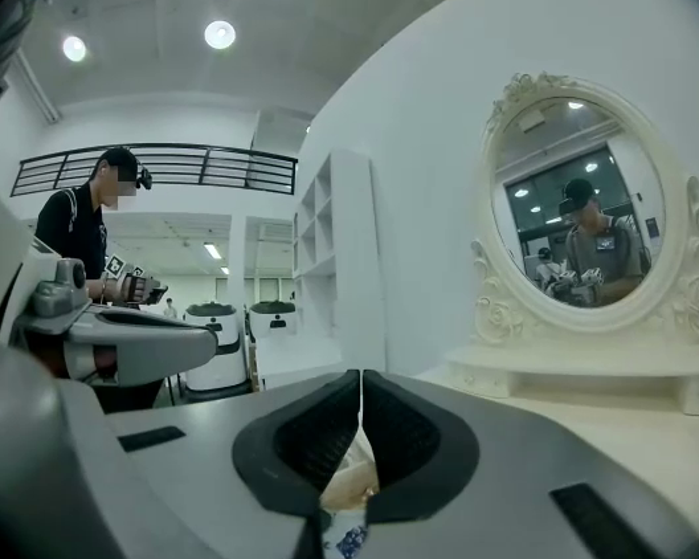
How far is pixel (219, 115) from me, looking through this camera? Use a full sentence.
The estimated depth of pixel (219, 115) from the camera is 2.76m.
pixel (355, 93) vs pixel (216, 391), which is further away
Use a full sentence.
Between pixel (355, 93) and pixel (216, 391), the object deeper in the scene is pixel (216, 391).
I want to know how far pixel (219, 115) is from pixel (355, 93). Use a full sentence.
Measured point to point, pixel (219, 115) and pixel (355, 93) are 3.31m apart.
Depth-wise, which is further back, pixel (478, 103) or pixel (241, 319)? Use a full sentence.
Looking at pixel (478, 103) and pixel (241, 319), the one further back is pixel (241, 319).
Quick one: depth of pixel (524, 331)? Use a full sentence.
In camera coordinates, pixel (524, 331) has a depth of 0.40m.
I need the actual distance from pixel (216, 391) to pixel (478, 103), not the on-screen one. Use a full sentence.
The actual distance between pixel (216, 391) and pixel (478, 103) is close to 2.64m.
Guess how far pixel (544, 260) is from the lens. Use a full sentence.
Measured from the camera, pixel (544, 260) is 0.38m away.
